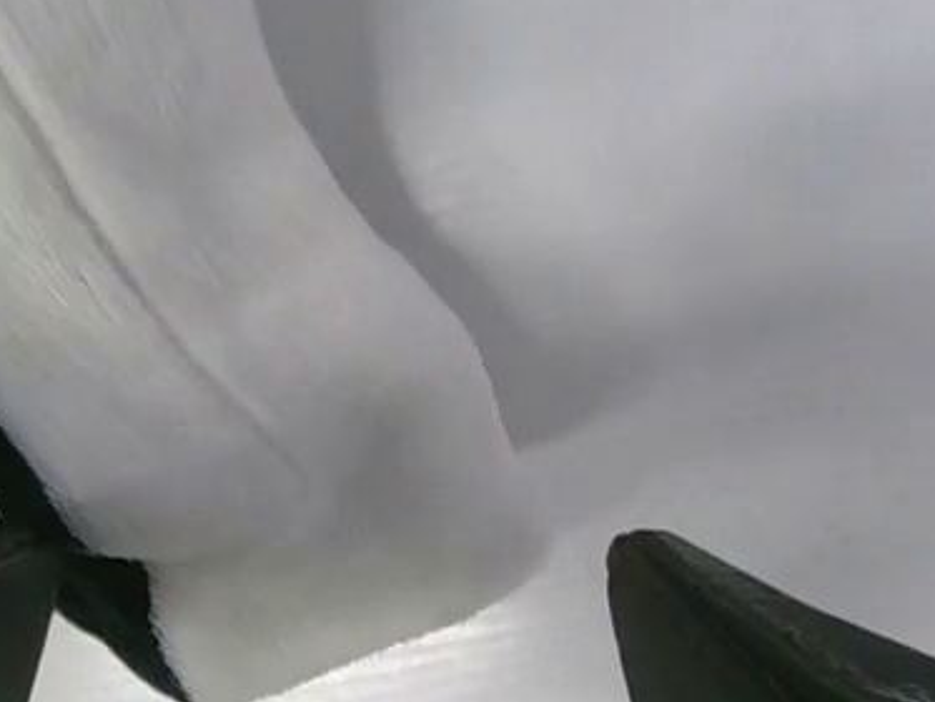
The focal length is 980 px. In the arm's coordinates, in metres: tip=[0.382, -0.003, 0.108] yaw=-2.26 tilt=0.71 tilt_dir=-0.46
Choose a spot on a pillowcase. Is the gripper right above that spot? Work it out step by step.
Pillowcase: pixel (274, 452)
Going straight down, the gripper lands at: (406, 436)
Gap right in the image ≈ -0.016 m
Gap up in the image ≈ 0.008 m
Image right, in the arm's axes = (cos(yaw), sin(yaw)) = (cos(-2.26), sin(-2.26)) = (-0.636, -0.772)
Image up, in the arm's axes = (-sin(yaw), cos(yaw)) = (0.772, -0.636)
Move = gap right × image right + gap up × image up = -0.016 × (-0.636, -0.772) + 0.008 × (0.772, -0.636) = (0.016, 0.007) m
New position = tip + move = (0.382, -0.003) + (0.016, 0.007) = (0.398, 0.004) m
Length of the move = √(0.016² + 0.007²) = 0.017 m
Lined up (within 0.02 m)? 0.017 < 0.02, so yes
